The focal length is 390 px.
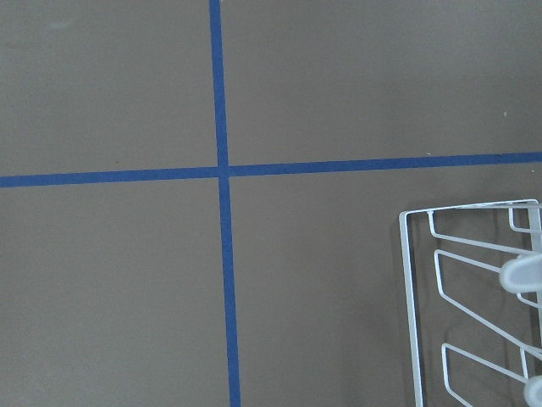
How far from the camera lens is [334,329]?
374 millimetres

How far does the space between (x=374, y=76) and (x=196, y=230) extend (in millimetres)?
225

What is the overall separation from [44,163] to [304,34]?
27.3 centimetres

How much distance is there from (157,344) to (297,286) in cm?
14.2

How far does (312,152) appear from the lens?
0.38m

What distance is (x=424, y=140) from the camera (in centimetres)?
38.1

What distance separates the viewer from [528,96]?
15.20 inches

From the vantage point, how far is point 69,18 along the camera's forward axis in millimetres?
367

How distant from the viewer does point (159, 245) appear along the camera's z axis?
36.9cm

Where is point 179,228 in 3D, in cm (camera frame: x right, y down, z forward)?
(-8.6, 2.2, 37.0)

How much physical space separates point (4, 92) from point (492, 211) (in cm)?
47.6

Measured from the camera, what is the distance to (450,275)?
379 millimetres

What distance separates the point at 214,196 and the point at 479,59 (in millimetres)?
291

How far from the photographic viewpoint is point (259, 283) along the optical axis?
14.63 inches

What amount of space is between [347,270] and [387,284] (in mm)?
41

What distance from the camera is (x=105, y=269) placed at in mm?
366

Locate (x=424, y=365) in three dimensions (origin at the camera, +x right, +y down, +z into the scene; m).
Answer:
(0.147, 0.153, 0.376)

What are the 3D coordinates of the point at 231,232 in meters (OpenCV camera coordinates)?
(-0.037, 0.026, 0.372)
